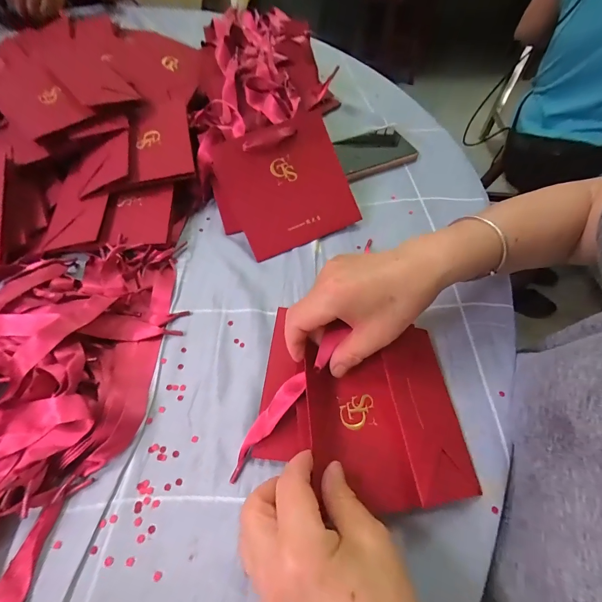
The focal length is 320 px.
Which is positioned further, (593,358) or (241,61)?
(241,61)

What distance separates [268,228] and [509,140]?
35.18 inches

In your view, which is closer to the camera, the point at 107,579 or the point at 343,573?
the point at 343,573

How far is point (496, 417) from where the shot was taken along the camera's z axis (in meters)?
0.279

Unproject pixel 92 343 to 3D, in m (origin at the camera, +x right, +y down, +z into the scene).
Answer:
(-0.191, 0.039, 0.292)

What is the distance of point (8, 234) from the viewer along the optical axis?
0.359 meters

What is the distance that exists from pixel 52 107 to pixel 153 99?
120 millimetres

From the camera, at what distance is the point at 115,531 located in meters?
0.236

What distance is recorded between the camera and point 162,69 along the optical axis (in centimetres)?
46.7

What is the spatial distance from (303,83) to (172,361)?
0.394 metres

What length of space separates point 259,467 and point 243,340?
0.115m

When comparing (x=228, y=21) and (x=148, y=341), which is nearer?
(x=148, y=341)

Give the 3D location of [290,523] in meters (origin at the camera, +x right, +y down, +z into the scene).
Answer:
(-0.005, 0.119, 0.170)

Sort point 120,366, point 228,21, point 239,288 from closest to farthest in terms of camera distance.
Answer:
point 120,366 → point 239,288 → point 228,21

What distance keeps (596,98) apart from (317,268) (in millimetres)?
939

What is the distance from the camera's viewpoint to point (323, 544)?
16.3cm

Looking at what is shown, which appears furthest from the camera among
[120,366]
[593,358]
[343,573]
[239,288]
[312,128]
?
[312,128]

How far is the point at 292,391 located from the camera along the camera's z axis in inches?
10.14

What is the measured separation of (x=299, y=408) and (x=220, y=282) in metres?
0.171

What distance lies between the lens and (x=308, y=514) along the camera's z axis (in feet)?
0.575

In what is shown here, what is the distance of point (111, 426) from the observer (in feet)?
0.855

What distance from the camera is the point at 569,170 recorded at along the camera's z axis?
0.892 m

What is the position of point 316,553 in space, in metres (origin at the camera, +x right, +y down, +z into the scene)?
(0.008, 0.126, 0.159)
